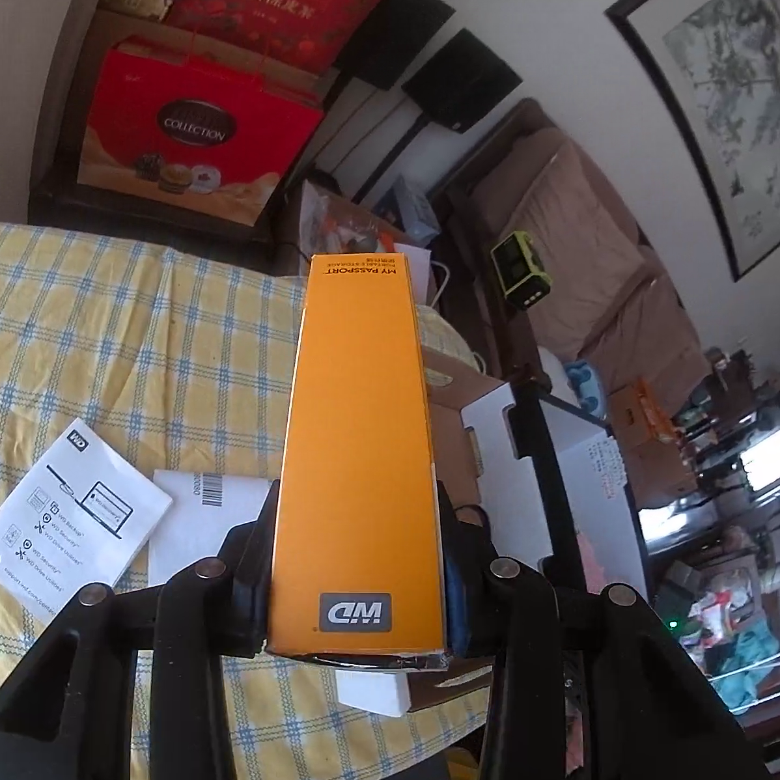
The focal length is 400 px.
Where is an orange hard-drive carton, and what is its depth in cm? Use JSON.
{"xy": [357, 557], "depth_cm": 7.9}
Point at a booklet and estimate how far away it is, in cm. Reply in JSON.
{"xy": [71, 527], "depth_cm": 16.2}
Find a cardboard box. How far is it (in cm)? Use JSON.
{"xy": [183, 131], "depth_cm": 43.6}
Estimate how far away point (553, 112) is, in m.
0.834
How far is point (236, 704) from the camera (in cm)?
16.5
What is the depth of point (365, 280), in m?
0.149
